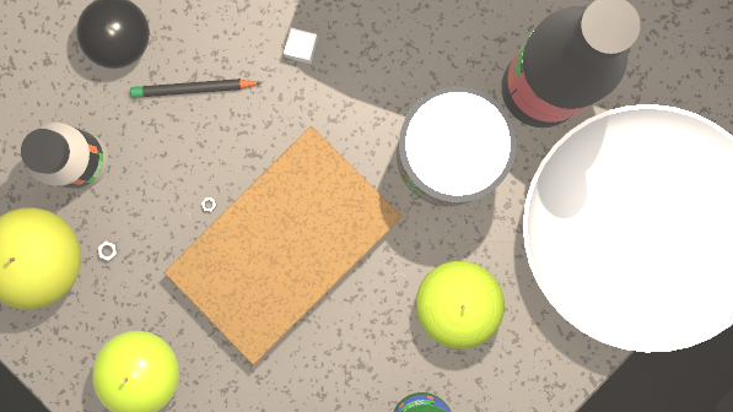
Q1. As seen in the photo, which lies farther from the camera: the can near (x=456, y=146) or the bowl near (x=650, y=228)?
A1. The bowl.

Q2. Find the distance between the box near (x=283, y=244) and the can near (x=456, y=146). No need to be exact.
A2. 16 cm.

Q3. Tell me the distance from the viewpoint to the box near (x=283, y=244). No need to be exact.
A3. 76 cm.

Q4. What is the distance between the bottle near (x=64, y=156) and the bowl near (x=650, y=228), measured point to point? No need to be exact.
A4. 42 cm.

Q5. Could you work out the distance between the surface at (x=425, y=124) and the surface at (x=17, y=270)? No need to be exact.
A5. 30 cm.

